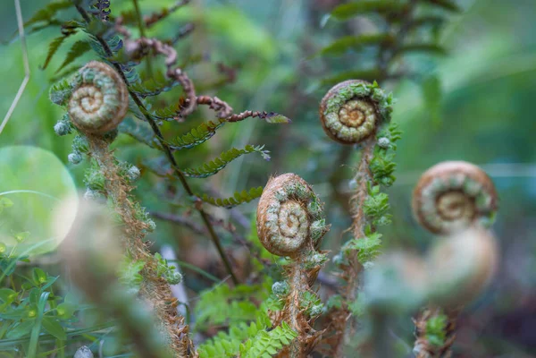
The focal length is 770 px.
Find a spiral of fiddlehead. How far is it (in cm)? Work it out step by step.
Location: (454, 197)
Opposite edges: (413, 203), (496, 191)
Size in the image = sqrt((496 - 413)^2 + (203 - 191)^2) = 84 px
True size ≈ 4.3 cm
Depth = focal length * true size / size in the image = 770 * 4.3 / 84 = 39.4 cm
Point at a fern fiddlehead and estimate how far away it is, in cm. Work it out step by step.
Location: (363, 131)
Opposite edges: (341, 353), (363, 82)
Size in the image = sqrt((363 - 341)^2 + (353 - 82)^2) = 272 px
True size ≈ 12.7 cm
Depth = focal length * true size / size in the image = 770 * 12.7 / 272 = 36.0 cm
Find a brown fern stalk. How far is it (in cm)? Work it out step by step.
Location: (297, 243)
Opposite edges: (286, 174), (304, 356)
Size in the image = sqrt((304 - 286)^2 + (356 - 174)^2) = 183 px
True size ≈ 8.1 cm
Depth = focal length * true size / size in the image = 770 * 8.1 / 183 = 34.1 cm
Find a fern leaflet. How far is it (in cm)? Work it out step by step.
Location: (223, 161)
Opposite edges: (185, 174), (263, 147)
Size in the image = sqrt((263 - 185)^2 + (174 - 147)^2) = 83 px
True size ≈ 3.8 cm
Depth = focal length * true size / size in the image = 770 * 3.8 / 83 = 35.3 cm
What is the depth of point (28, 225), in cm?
39.2
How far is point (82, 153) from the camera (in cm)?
33.1
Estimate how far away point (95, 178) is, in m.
0.327
